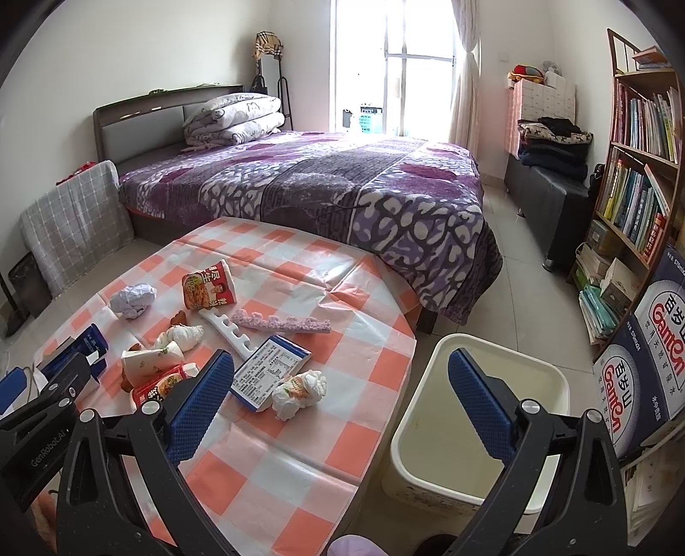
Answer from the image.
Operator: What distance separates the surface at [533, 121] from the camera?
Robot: About 122.0 cm.
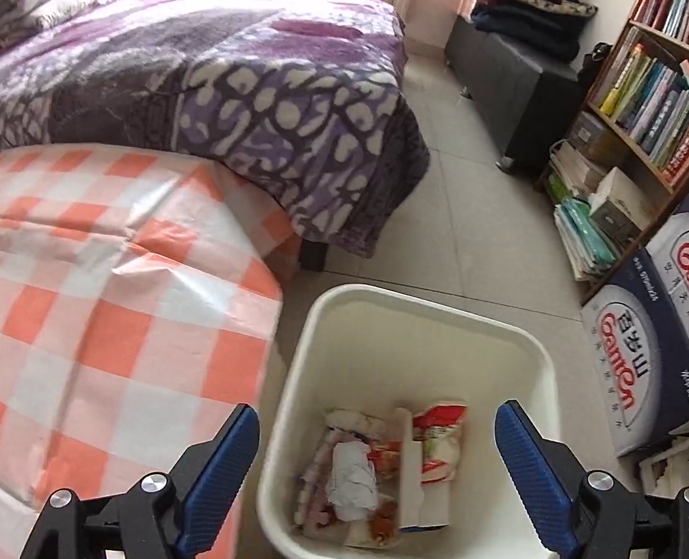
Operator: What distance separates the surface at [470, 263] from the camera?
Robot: About 75.7 cm.
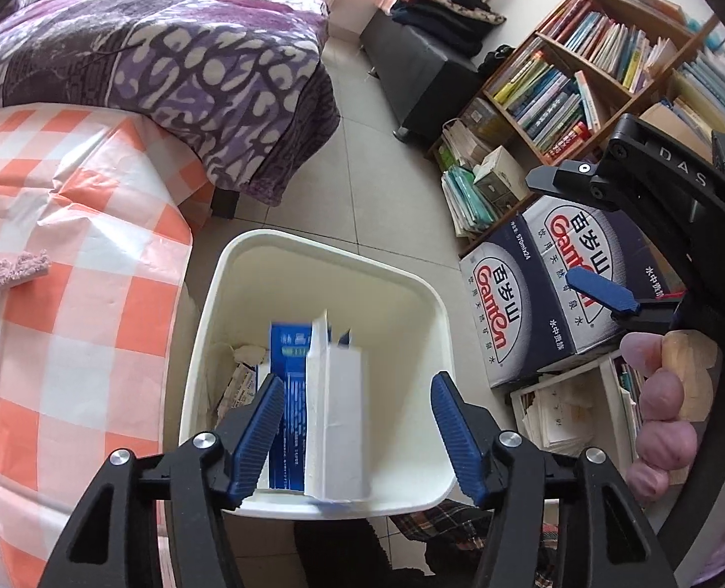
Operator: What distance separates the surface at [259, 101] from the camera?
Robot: About 31.3 cm.
